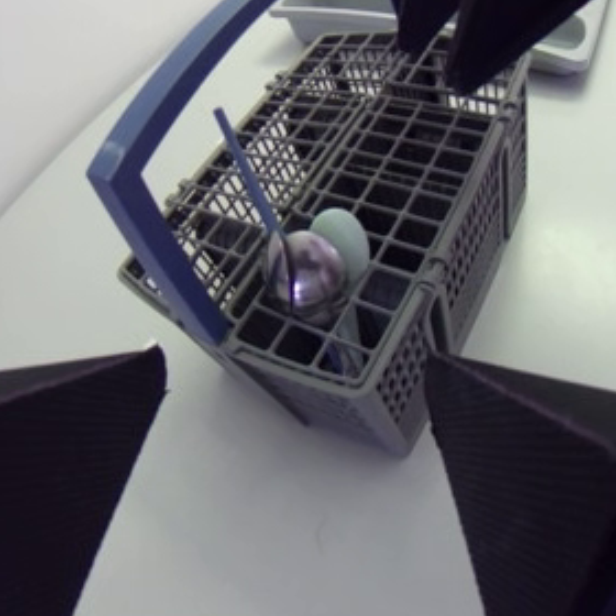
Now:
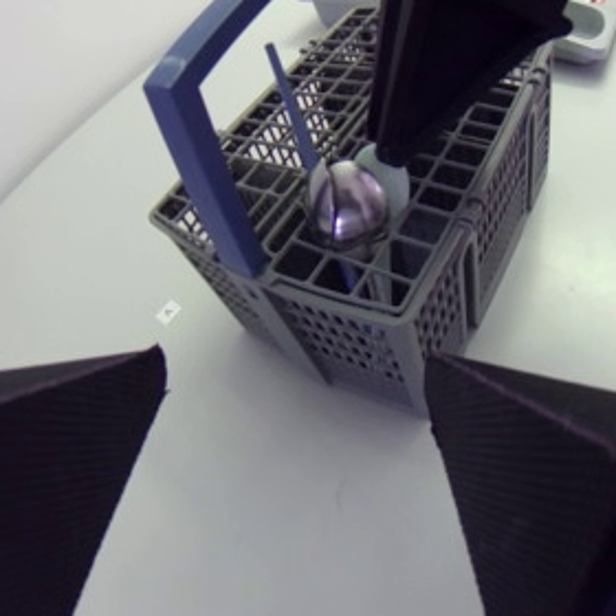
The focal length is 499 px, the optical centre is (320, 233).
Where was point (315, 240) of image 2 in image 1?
[276, 307]
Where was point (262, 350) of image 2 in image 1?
[242, 391]
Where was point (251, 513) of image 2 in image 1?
[237, 549]
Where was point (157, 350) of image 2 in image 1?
on the gripper
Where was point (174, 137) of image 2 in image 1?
[121, 221]
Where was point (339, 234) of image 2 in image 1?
[299, 300]
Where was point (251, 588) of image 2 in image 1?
out of view
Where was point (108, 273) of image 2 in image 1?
[92, 309]
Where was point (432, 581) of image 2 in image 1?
[411, 614]
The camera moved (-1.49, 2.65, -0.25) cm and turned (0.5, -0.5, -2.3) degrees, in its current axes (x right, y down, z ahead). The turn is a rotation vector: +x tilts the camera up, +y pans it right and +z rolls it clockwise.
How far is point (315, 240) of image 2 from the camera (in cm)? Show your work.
Match in image 1: (276, 307)
Lens distortion: small
Without the rotation = (276, 307) rotated by (-0.5, 0.5, 2.3) degrees = (277, 310)
Shift in y = 310 - 240 = 70 px
Pixels from centre = 310 - 233 = 77 px
Depth = (focal length * move down - pixels from centre * move ahead) / shift = (499 * 2.65 - 77 * (-0.25)) / 70 = (1322.35 - (-19.25)) / 70 = 1341.6 / 70 = 19.2 cm
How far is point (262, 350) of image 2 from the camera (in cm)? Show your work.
Match in image 1: (242, 391)
Lens distortion: too large to triangulate
Depth by eye ≈ 31.7 cm
